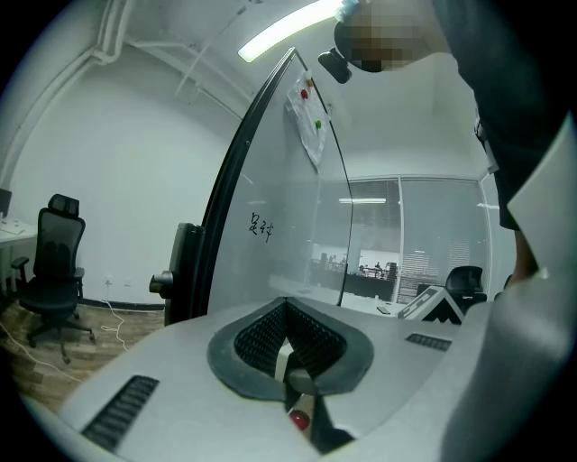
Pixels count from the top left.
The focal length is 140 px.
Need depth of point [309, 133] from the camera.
approx. 0.300 meters

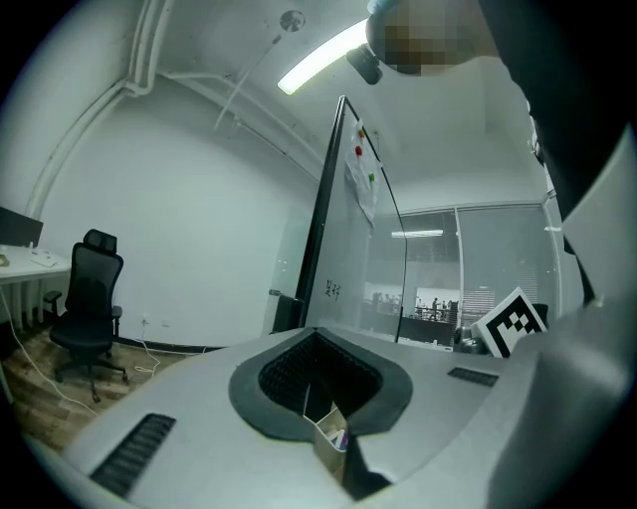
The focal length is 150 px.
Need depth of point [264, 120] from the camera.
approx. 1.861 meters

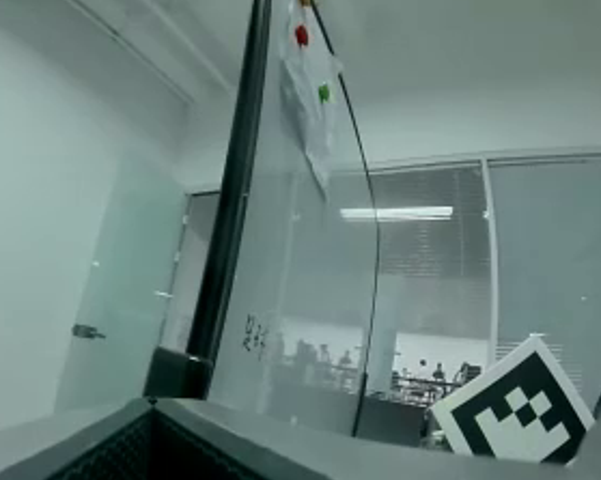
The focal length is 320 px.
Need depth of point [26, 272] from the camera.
approx. 1.473 meters

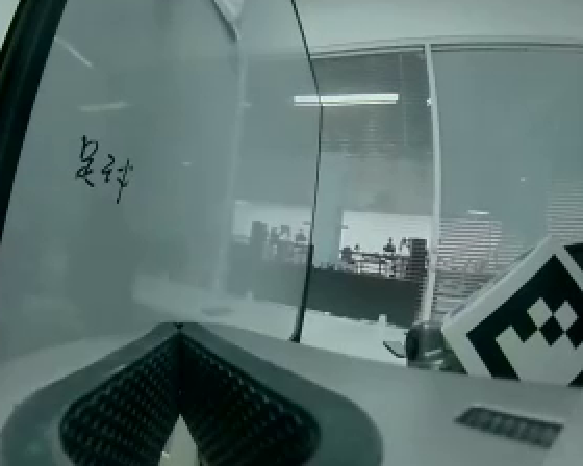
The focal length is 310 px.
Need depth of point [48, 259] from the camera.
approx. 0.126 meters

